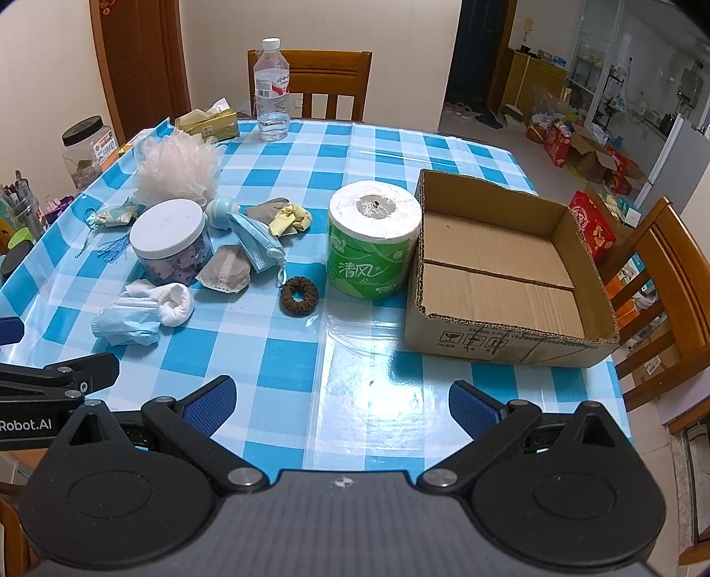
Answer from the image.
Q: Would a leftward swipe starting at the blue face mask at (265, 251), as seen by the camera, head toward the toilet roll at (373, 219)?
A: no
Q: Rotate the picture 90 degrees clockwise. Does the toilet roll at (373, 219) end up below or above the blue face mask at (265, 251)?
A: below
